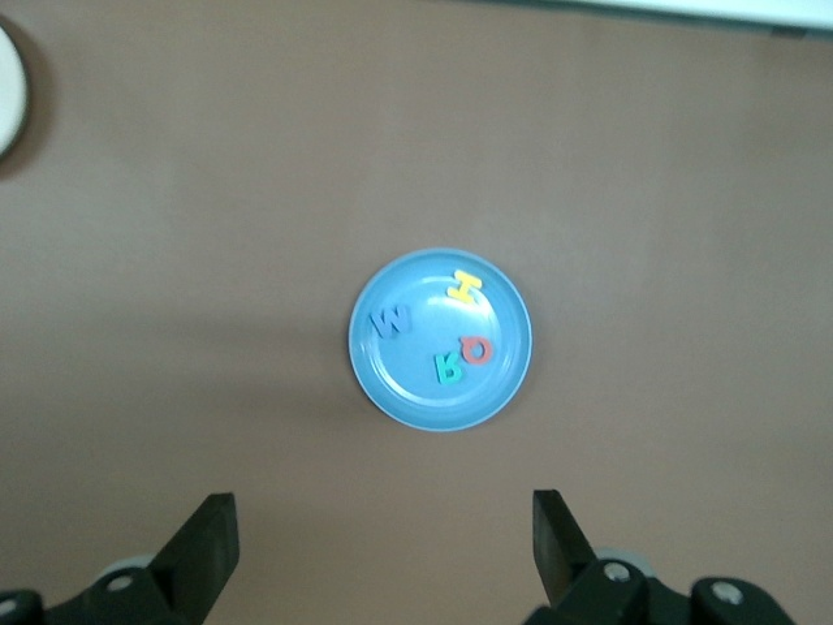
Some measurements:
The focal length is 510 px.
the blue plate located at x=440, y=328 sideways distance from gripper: 3.8 cm right.
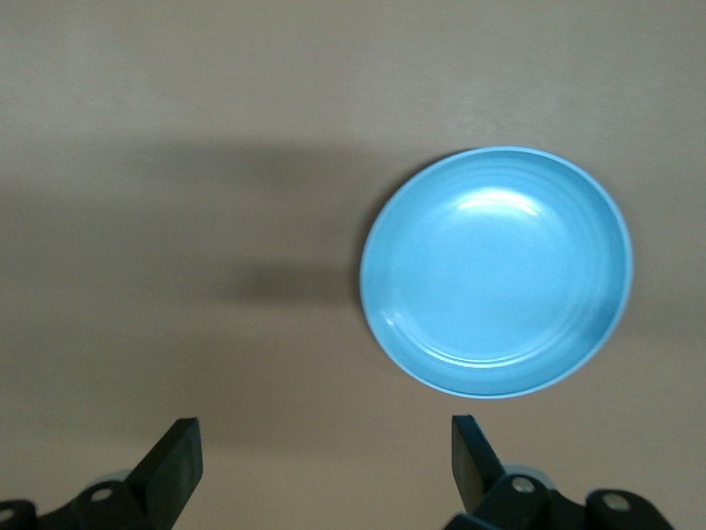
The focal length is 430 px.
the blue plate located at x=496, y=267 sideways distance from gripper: 12.3 cm right.
